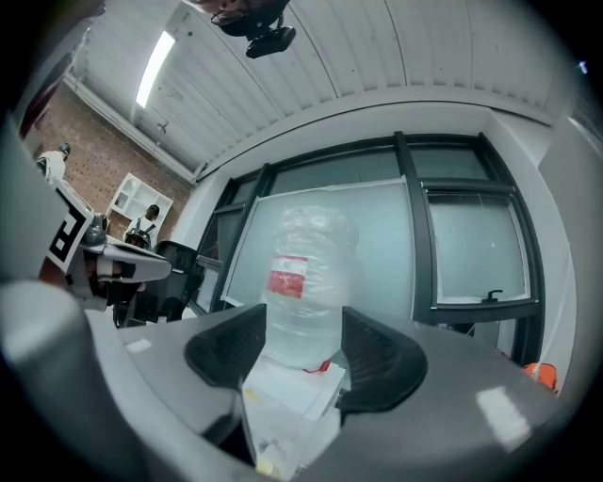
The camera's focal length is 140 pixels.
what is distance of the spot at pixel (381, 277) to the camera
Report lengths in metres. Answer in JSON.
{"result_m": 0.80}
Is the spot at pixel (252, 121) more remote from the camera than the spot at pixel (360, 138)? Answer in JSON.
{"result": true}
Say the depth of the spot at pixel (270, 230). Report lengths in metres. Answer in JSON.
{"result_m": 1.40}
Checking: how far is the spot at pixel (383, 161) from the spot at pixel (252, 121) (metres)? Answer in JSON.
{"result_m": 1.73}
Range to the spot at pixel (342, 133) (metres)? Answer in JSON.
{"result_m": 1.25}
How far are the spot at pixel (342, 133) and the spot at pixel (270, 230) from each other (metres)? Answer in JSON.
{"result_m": 1.25}
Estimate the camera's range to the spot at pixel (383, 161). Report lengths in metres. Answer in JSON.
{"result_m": 1.22}
